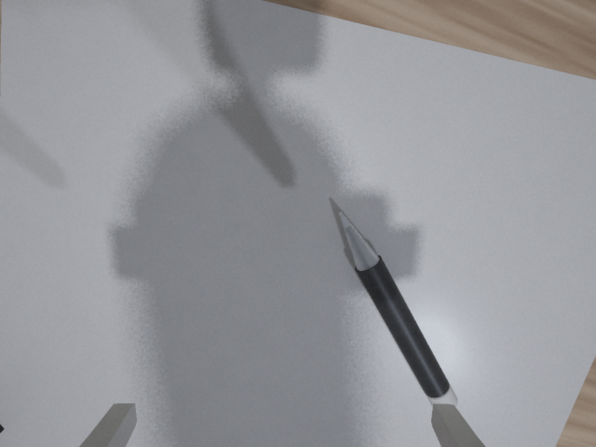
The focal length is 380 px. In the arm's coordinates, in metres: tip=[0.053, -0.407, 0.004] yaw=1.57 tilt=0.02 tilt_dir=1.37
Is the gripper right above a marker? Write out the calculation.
Marker: pixel (399, 318)
Spot straight below the gripper: (283, 297)
Gap right in the picture ≈ 0.053 m
Gap up in the picture ≈ -0.004 m
Picture right, in the arm's axes = (cos(yaw), sin(yaw)) = (cos(1.57), sin(1.57)) = (0.001, 1.000)
Picture up, in the arm's axes = (-sin(yaw), cos(yaw)) = (-1.000, 0.001)
Move = gap right × picture right + gap up × picture up = 0.053 × (0.001, 1.000) + (-0.004) × (-1.000, 0.001) = (0.004, 0.053) m
New position = tip + move = (0.053, -0.407) + (0.004, 0.053) = (0.057, -0.354) m
Length of the move = √(0.004² + 0.053²) = 0.053 m
Lined up (within 0.02 m)? 0.053 ≥ 0.02, so no
